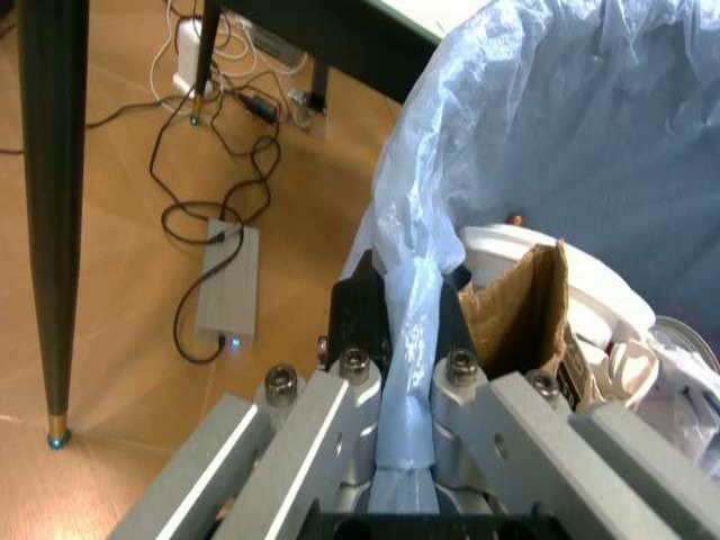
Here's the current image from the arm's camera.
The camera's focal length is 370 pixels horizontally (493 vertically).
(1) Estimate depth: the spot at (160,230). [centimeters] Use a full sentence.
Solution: The range from the camera to the spot at (160,230) is 90.9 cm.
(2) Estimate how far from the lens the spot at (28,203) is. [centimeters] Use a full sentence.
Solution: The spot at (28,203) has a depth from the camera of 37.3 cm.
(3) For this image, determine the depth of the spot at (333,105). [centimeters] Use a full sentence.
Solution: From the lens, the spot at (333,105) is about 145.7 cm away.
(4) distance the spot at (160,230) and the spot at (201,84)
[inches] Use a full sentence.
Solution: distance from the spot at (160,230) to the spot at (201,84) is roughly 13.7 in
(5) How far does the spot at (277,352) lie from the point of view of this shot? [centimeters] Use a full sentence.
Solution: The depth of the spot at (277,352) is 88.6 cm.
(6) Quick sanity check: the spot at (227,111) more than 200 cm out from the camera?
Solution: No
